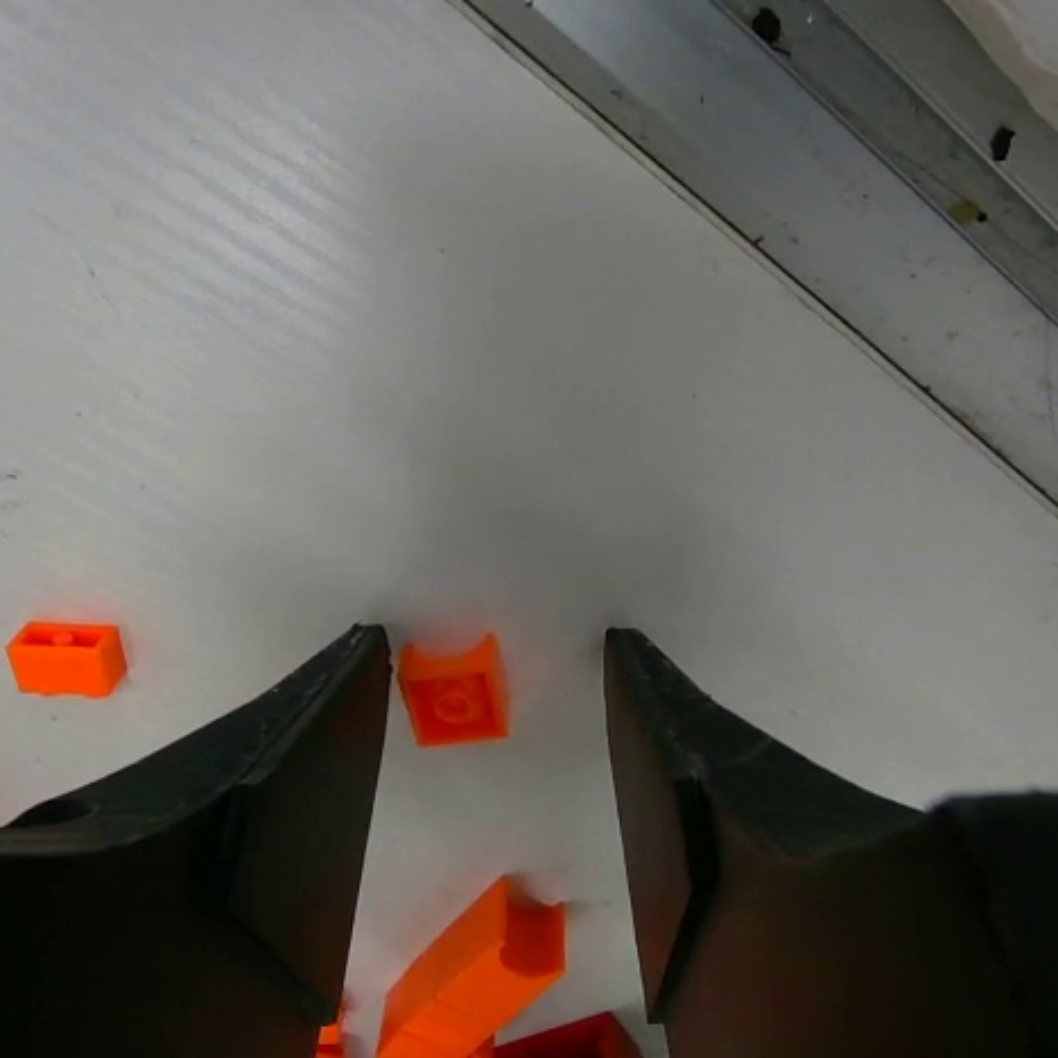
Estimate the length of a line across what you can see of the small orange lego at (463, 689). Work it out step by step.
Actual size ≈ 1.7 cm
Edge pixels: (402, 697), (505, 684)
Size in pixels = √((505 - 402)² + (697 - 684)²) = 104 px
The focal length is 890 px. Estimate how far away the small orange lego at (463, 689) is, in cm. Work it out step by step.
Distance = focal length × actual size / size in pixels = 890 × 1.7 / 104 = 14.5 cm
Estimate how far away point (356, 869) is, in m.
0.12
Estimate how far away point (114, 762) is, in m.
0.17
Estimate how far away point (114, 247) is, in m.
0.12
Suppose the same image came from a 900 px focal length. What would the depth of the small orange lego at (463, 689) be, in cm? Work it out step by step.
Distance = focal length × actual size / size in pixels = 900 × 1.7 / 104 = 14.7 cm
